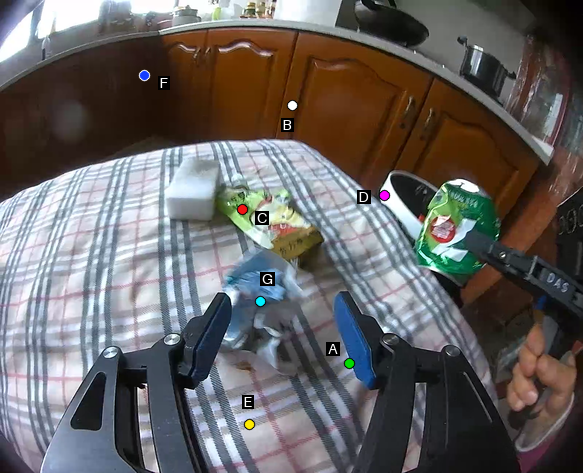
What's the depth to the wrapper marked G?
Roughly 0.122 m.

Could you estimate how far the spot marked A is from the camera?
That's 0.147 m.

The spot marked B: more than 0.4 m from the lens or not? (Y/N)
Y

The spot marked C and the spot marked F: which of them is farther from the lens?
The spot marked F is the more distant one.

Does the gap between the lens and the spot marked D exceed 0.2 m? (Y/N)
Y

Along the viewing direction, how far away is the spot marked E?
Depth: 0.108 m.

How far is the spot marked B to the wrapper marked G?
~0.790 m

